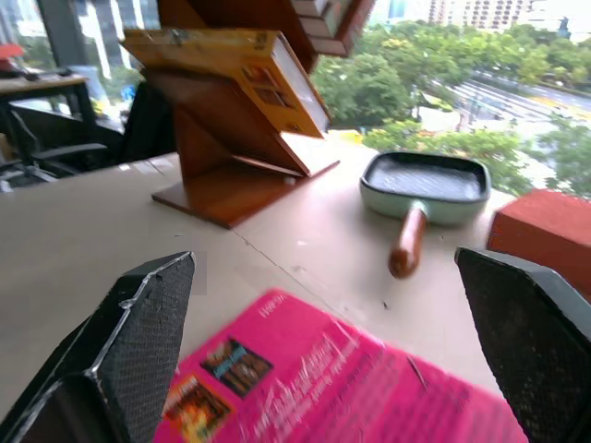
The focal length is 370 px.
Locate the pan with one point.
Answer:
(426, 190)

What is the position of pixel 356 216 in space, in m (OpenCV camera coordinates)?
(0.084, -0.006, 0.463)

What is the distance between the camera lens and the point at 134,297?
70mm

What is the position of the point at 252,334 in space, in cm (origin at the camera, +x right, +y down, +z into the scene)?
(-2.8, 8.2, 26.5)

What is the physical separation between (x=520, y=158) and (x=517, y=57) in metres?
0.258

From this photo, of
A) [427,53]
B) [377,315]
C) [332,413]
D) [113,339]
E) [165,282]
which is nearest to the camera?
[113,339]

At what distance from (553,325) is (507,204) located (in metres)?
0.349

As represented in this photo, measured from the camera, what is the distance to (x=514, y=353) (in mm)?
75

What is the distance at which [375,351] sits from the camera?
0.246 m

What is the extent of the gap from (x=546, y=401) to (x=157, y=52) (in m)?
0.455

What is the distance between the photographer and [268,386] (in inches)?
8.88

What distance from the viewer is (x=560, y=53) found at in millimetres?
841

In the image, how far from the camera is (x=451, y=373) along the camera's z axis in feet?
0.809

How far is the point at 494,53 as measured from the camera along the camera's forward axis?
36.99 inches

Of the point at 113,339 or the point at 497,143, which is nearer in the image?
the point at 113,339

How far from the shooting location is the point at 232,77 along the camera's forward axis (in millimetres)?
388

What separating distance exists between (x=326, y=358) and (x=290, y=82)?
25.3 centimetres

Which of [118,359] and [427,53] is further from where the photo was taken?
[427,53]
